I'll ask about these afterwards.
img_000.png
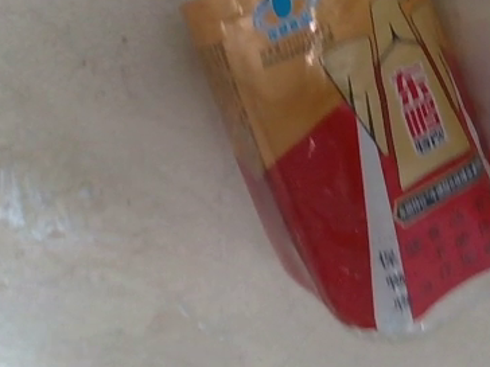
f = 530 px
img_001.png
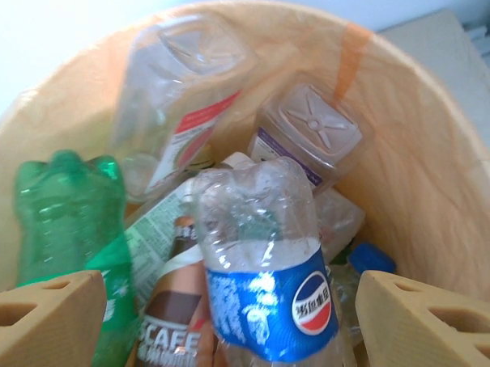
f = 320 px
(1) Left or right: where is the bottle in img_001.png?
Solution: left
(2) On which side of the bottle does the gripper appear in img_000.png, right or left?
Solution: left
